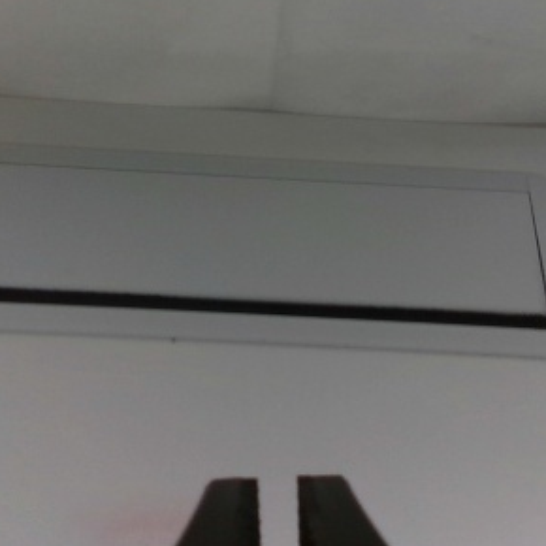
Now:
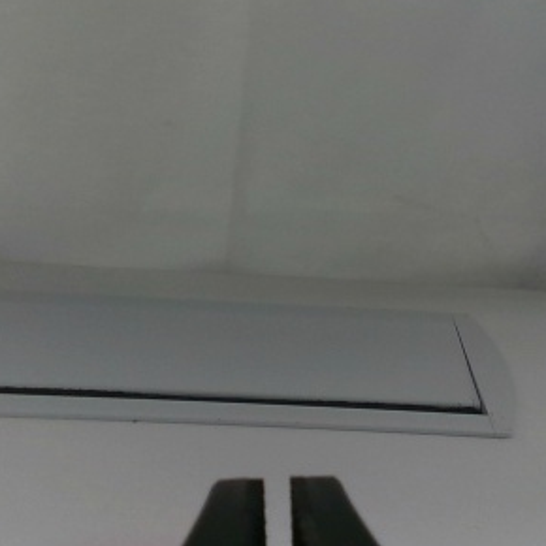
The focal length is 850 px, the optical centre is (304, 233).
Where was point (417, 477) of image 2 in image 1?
[472, 418]
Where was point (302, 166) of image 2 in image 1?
[360, 3]
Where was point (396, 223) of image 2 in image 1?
[471, 63]
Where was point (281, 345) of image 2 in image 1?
[331, 227]
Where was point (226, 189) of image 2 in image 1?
[269, 27]
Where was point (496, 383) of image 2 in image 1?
out of view
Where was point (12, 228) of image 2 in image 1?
[25, 63]
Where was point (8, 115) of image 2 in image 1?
out of view
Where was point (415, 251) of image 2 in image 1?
[490, 92]
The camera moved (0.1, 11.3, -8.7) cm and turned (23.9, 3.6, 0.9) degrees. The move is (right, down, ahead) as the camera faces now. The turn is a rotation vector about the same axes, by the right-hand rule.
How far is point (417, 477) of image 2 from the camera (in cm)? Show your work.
In image 1: (472, 418)
Lens distortion: small
Without the rotation = (472, 418) rotated by (-23.9, -3.6, -0.9) degrees = (452, 846)
Shift in y = 846 − 477 = 369 px
Pixels from centre = 846 − 233 = 613 px
Depth = (focal length × move down − pixels from centre × move ahead) ÷ shift = (850 × 11.3 − 613 × (-8.7)) ÷ 369 = (9605 − (-5333.1)) ÷ 369 = 14938.1 ÷ 369 = 40.5 cm
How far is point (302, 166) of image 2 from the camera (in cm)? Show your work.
In image 1: (360, 3)
Lens distortion: small
Without the rotation = (360, 3) rotated by (-23.9, -3.6, -0.9) degrees = (304, 364)
Shift in y = 364 − 166 = 198 px
Pixels from centre = 364 − 233 = 131 px
Depth = (focal length × move down − pixels from centre × move ahead) ÷ shift = (850 × 11.3 − 131 × (-8.7)) ÷ 198 = (9605 − (-1139.7)) ÷ 198 = 10744.7 ÷ 198 = 54.3 cm
